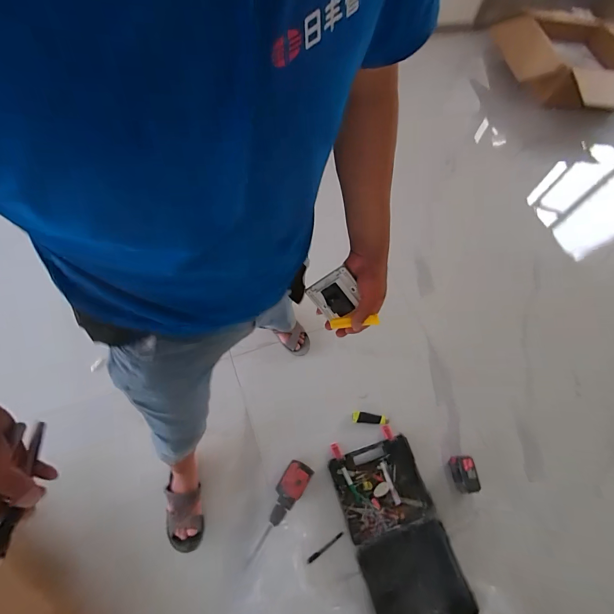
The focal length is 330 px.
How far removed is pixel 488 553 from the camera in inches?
40.88

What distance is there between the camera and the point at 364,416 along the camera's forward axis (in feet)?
4.04

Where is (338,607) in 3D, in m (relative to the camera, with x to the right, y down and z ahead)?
(0.091, 0.868, 0.967)

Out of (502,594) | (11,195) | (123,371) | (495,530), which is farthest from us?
(495,530)

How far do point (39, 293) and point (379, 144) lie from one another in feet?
4.02

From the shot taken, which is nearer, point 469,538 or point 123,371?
point 123,371

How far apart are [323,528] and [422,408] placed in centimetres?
53.3

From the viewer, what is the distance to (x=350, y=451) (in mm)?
1161

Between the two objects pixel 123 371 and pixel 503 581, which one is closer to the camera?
pixel 123 371

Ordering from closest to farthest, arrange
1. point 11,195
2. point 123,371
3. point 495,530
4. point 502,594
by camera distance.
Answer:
point 11,195 → point 123,371 → point 502,594 → point 495,530

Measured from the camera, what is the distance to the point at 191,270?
0.30m

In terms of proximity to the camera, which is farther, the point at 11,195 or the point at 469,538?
the point at 469,538

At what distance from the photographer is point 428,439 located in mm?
1213

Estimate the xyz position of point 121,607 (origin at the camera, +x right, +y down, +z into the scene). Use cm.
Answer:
(-55.2, 89.3, 99.4)

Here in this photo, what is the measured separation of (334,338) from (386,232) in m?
0.87

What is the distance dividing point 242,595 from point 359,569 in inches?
13.86

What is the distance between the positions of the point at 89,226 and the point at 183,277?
0.306ft

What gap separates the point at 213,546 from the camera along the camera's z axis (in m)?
1.00

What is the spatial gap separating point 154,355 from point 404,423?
1.01m

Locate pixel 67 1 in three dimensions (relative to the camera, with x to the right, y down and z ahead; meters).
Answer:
(-0.095, -0.121, 0.132)

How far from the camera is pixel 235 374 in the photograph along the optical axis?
1.25 m

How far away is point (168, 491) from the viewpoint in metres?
1.04

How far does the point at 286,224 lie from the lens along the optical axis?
13.92 inches
